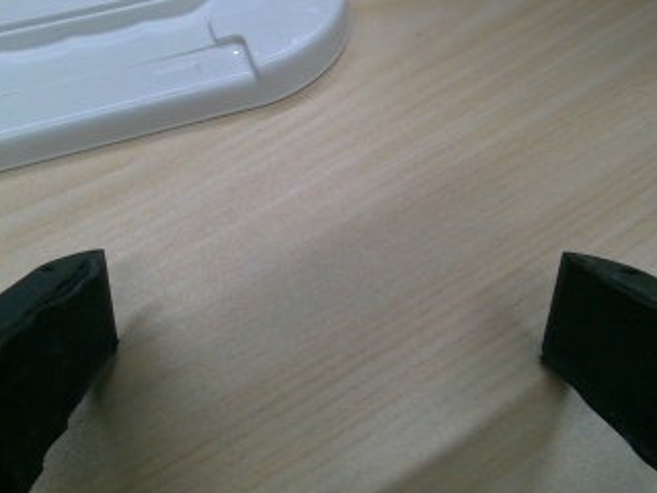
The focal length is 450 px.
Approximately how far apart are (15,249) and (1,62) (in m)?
0.06

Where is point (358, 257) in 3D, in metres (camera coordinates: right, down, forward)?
(0.007, 0.003, 0.110)

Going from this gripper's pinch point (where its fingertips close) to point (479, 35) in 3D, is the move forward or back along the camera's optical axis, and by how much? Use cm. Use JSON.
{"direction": "forward", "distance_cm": 3.3}

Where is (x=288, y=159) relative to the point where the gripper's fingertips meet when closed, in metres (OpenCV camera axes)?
(-0.011, -0.031, 0.007)

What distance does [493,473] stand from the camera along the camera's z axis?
92mm

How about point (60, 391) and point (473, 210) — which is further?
point (473, 210)

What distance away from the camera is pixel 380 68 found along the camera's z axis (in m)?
0.14

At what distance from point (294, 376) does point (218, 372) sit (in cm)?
1.7

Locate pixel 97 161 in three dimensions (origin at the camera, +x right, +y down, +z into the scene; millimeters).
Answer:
(-63, -23, 116)

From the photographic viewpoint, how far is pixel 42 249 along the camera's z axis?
10.4cm

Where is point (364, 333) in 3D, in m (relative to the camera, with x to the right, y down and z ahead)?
(0.008, 0.020, 0.102)

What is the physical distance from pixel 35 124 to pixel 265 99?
0.199ft

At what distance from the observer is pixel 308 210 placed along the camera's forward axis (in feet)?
0.38

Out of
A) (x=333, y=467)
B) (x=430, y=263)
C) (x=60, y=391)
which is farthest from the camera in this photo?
(x=430, y=263)

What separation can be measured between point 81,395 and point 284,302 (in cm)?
4.6

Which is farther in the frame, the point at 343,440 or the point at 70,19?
the point at 70,19

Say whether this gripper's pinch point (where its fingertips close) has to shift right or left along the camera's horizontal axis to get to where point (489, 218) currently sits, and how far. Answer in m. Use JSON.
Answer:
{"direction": "right", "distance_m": 0.041}

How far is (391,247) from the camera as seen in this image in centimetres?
11.2

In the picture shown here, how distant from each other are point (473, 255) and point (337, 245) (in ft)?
0.11

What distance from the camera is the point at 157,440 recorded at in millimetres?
88

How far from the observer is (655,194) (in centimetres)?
12.5

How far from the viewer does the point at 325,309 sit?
4.09 inches

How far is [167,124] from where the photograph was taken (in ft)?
0.39

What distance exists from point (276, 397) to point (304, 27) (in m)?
0.10

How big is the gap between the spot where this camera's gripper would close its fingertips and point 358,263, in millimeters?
9

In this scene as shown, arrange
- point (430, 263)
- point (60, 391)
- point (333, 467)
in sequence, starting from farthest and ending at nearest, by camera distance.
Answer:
1. point (430, 263)
2. point (333, 467)
3. point (60, 391)
